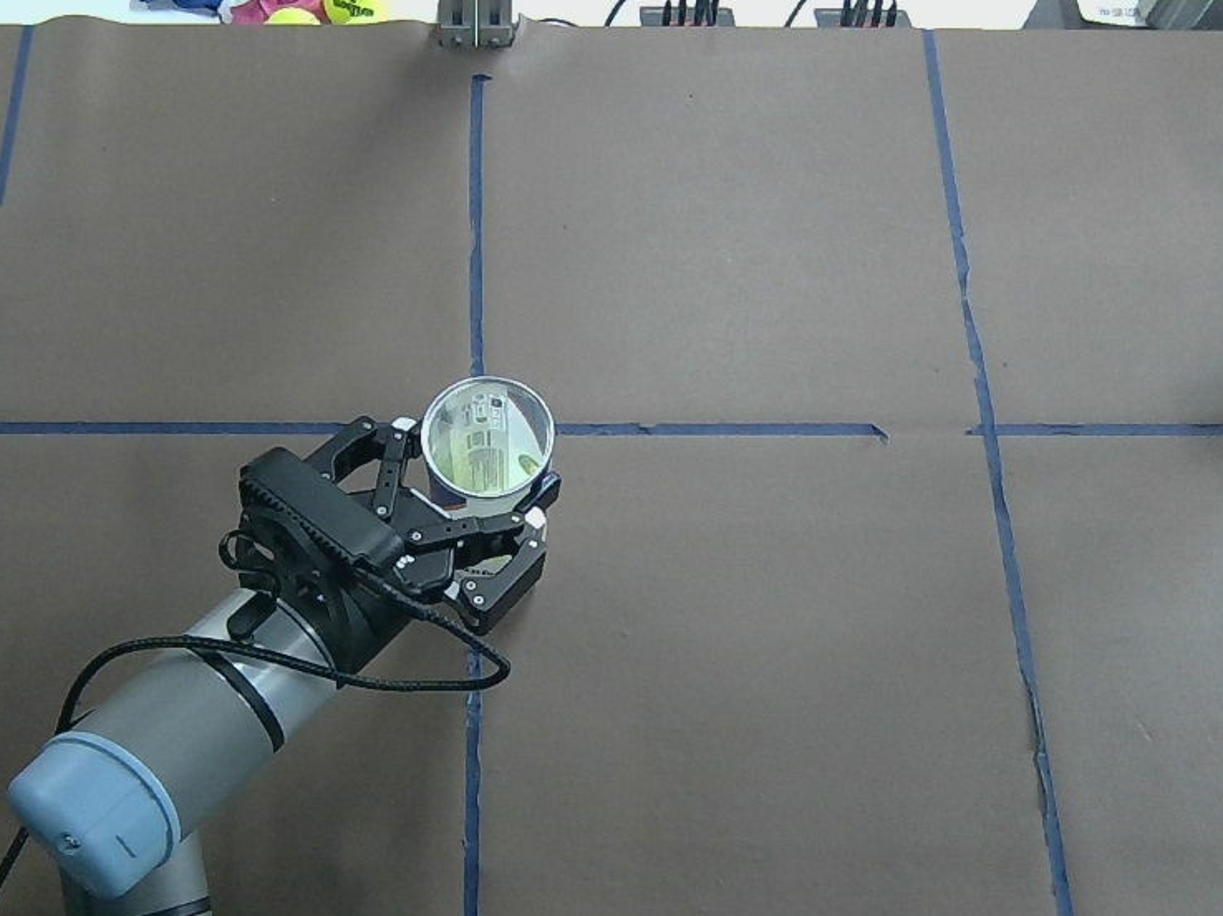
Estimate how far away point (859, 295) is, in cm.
94.2
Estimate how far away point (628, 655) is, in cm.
83.2
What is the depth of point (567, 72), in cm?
102.2
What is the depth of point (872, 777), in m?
0.802
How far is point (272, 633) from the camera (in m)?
0.566
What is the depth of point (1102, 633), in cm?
84.4
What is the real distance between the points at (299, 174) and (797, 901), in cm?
69.8
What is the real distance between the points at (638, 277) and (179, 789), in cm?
59.2
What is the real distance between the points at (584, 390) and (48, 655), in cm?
44.4
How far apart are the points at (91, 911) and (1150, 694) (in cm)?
71.7
